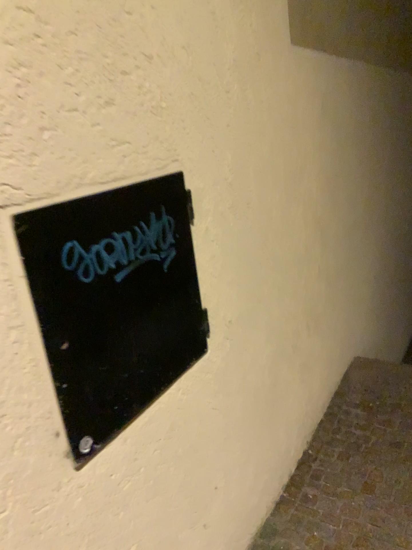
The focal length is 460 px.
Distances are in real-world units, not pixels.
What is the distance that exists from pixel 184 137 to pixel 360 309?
2170mm

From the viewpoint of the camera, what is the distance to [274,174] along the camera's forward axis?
1691mm

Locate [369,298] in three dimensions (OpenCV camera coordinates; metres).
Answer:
(1.17, 0.21, 3.26)

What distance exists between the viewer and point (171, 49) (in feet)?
3.63

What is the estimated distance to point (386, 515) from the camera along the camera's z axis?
1.67 m

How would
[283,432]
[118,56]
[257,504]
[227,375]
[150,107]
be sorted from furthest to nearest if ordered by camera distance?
1. [283,432]
2. [257,504]
3. [227,375]
4. [150,107]
5. [118,56]

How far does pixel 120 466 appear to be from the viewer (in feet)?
3.39

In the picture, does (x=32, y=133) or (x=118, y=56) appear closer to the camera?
(x=32, y=133)

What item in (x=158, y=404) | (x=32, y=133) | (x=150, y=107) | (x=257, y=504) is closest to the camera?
(x=32, y=133)

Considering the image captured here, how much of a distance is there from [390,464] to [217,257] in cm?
125

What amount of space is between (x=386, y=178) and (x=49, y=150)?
318cm

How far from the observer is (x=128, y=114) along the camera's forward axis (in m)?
0.99

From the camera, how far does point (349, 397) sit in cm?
238

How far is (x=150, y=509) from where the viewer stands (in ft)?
3.72

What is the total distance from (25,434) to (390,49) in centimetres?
410

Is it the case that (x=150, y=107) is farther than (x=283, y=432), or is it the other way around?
(x=283, y=432)

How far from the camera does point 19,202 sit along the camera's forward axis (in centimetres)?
76

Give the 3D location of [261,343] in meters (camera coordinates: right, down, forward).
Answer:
(0.20, 0.26, 1.62)

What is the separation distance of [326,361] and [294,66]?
1.40 meters

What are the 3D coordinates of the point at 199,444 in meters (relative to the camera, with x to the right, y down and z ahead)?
(-0.02, 0.51, 1.32)

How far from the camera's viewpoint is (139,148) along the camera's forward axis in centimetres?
103

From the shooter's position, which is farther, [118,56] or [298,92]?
[298,92]

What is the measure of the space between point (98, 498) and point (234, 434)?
23.8 inches
